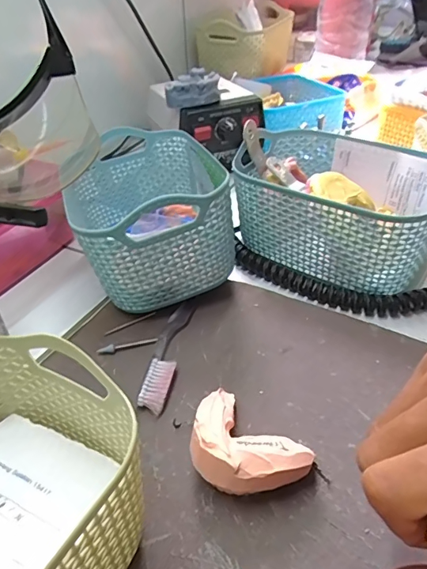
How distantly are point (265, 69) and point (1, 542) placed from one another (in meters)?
0.720

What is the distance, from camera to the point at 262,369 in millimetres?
304

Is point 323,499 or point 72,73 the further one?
point 72,73

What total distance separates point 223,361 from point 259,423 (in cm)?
5.5

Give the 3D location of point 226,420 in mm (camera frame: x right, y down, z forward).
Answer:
(7, 74, 244)

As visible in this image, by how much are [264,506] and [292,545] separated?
0.88 inches

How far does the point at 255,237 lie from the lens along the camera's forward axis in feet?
1.267

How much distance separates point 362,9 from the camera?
69.6 centimetres

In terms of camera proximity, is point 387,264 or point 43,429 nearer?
point 43,429

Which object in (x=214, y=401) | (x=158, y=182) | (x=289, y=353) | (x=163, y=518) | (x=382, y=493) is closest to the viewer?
(x=382, y=493)

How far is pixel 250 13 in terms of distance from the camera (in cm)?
66.0

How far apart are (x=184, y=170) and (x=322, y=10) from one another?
48.8 centimetres

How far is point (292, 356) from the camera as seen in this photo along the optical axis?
31.1 cm

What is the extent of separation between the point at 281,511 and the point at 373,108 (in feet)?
1.908

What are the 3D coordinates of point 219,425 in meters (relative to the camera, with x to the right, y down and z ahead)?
(0.003, 0.074, 0.236)

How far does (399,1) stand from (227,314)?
1.274 m

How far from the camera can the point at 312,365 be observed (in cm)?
30.5

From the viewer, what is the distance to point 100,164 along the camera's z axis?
16.54 inches

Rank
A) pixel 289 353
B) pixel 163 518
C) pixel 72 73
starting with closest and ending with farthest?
1. pixel 163 518
2. pixel 289 353
3. pixel 72 73

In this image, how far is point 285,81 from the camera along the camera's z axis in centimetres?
67.0

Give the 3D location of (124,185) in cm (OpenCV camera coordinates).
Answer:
(-8.7, -9.7, 43.7)

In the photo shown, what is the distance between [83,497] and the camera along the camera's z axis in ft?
0.675

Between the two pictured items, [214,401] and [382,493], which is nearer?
[382,493]
